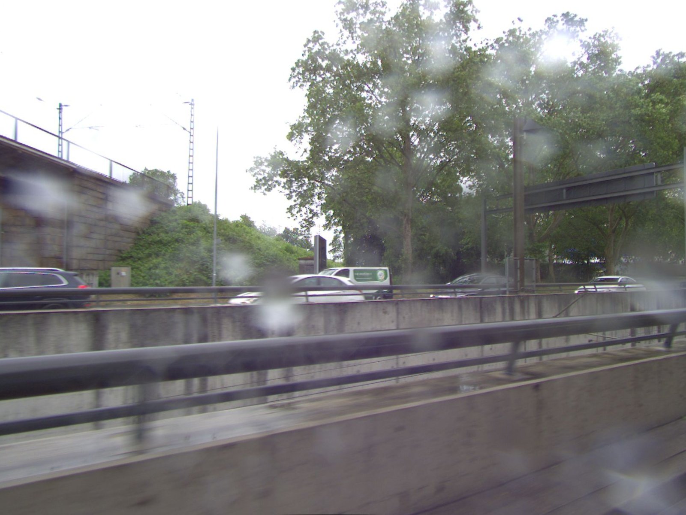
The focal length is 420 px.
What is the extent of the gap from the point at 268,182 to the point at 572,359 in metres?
18.2

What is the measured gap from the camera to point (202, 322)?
9316 millimetres

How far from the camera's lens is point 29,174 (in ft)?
60.1

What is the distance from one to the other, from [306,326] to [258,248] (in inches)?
874

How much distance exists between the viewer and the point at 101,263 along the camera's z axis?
2180cm

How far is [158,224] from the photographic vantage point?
26793 millimetres

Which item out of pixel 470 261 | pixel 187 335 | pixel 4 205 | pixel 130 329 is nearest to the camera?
pixel 130 329

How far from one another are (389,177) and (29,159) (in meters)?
21.3

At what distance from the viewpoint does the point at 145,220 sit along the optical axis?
86.1 feet

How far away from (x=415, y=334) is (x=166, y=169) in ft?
177

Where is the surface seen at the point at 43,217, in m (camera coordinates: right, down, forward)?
(-13.31, -1.71, 18.44)

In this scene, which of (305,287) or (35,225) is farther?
(35,225)

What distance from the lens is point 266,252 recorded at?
3062 cm

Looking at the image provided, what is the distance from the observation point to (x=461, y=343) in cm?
1357

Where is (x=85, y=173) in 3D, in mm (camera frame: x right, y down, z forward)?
(-12712, -3982, 20574)

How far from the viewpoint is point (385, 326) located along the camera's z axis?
39.3ft

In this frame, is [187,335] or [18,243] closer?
[187,335]

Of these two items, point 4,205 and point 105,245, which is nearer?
point 4,205

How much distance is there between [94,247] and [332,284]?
15.9 meters

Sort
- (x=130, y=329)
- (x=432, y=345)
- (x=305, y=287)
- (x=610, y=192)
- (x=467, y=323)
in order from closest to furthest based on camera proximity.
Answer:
1. (x=130, y=329)
2. (x=305, y=287)
3. (x=432, y=345)
4. (x=467, y=323)
5. (x=610, y=192)

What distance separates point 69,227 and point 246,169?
9.84 m

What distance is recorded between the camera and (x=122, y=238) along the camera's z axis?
23.7 meters

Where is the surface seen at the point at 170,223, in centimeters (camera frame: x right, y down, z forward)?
(-1111, -207, 2688)
